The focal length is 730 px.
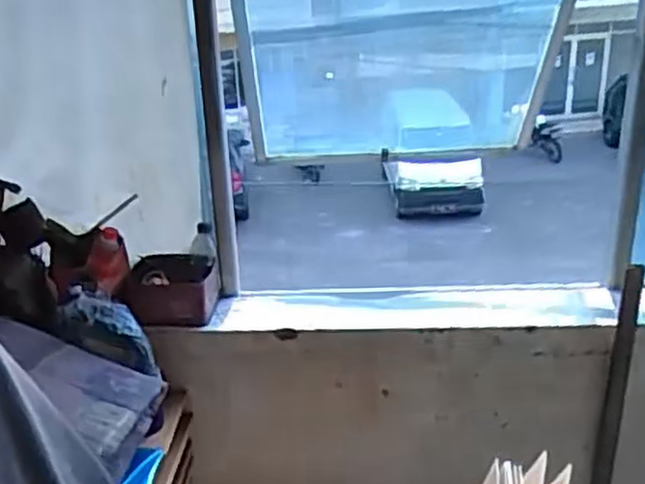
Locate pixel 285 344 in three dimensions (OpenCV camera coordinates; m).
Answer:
(-0.083, 0.228, 1.618)

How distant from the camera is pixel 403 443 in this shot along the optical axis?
172.6 centimetres

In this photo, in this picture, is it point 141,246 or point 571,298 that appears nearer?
point 571,298

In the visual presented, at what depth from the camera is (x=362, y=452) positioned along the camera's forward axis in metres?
1.75

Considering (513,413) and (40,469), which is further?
(513,413)

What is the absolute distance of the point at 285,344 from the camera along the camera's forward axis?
161.8 centimetres

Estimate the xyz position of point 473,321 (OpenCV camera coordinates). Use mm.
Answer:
(327, 173, 1616)

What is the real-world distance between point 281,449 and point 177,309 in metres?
0.44

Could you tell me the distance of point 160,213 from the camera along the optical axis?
5.895ft

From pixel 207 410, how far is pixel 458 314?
62.4cm

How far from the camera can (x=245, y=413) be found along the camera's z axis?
1715 millimetres

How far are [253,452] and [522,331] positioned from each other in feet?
2.29

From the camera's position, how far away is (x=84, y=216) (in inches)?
70.97

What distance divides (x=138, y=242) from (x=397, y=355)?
2.320 feet

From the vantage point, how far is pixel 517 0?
205.6cm

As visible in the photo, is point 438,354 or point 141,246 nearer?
point 438,354

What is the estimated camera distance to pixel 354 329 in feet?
5.34

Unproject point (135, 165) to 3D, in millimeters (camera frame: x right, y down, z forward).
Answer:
(-463, -189, 1773)

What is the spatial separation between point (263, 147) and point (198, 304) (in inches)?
43.01

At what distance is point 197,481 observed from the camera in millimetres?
1774

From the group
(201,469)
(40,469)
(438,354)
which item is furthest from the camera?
(201,469)

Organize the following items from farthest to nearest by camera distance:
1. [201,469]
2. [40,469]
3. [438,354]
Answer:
[201,469]
[438,354]
[40,469]

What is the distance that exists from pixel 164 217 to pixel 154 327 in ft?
1.00
